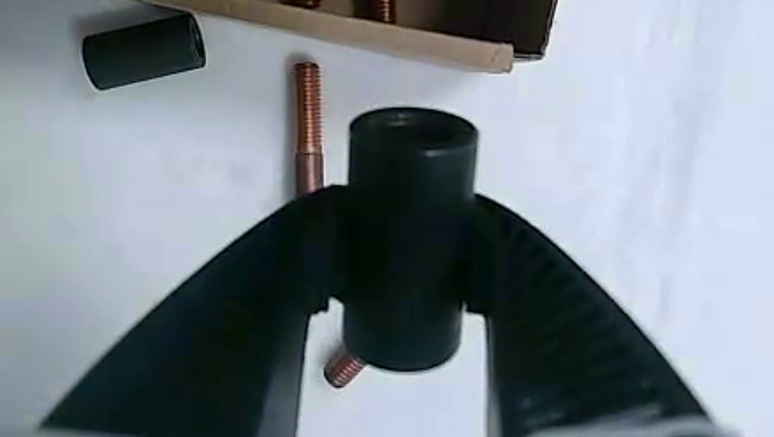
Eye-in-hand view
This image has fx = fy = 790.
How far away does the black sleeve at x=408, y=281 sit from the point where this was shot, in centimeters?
~13 cm.
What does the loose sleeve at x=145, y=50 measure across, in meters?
~0.02 m.
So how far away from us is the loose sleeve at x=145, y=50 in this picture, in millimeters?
~243 mm.
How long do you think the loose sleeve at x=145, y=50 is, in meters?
~0.04 m.
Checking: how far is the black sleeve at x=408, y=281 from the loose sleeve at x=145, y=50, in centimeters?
~15 cm.
